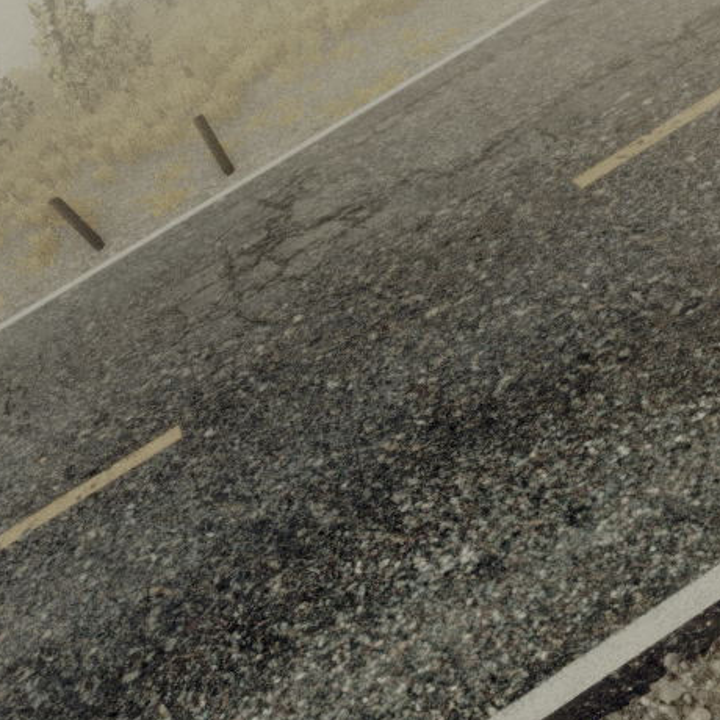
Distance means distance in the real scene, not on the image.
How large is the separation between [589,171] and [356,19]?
642cm

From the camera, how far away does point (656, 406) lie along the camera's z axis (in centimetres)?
426

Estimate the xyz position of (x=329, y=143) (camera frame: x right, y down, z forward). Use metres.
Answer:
(-0.46, -3.28, 7.52)

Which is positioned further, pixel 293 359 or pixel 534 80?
pixel 534 80

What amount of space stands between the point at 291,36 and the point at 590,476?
32.6ft

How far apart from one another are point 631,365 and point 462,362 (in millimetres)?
1473

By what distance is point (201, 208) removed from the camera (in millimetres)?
7595

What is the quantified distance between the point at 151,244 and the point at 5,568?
455 centimetres

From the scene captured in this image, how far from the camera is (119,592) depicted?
4666 mm

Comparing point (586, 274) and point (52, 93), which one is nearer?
point (586, 274)

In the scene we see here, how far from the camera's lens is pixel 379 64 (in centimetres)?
860

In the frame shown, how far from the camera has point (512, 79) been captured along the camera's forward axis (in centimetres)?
701

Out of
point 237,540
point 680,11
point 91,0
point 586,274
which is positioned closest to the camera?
point 237,540

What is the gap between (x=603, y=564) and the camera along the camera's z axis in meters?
3.82

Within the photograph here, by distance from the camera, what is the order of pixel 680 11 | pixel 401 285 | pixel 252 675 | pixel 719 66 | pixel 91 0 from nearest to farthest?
1. pixel 252 675
2. pixel 401 285
3. pixel 719 66
4. pixel 680 11
5. pixel 91 0

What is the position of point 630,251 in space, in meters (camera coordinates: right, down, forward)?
(2.70, -1.10, 5.04)

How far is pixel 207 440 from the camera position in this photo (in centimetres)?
525

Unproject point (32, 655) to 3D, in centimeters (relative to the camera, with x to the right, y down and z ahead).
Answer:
(-301, 270, 459)

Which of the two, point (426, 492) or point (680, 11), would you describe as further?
point (680, 11)

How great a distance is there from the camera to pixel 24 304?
783 centimetres

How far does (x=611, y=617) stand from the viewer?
12.0 ft

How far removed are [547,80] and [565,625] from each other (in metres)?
6.57

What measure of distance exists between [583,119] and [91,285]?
23.2 feet
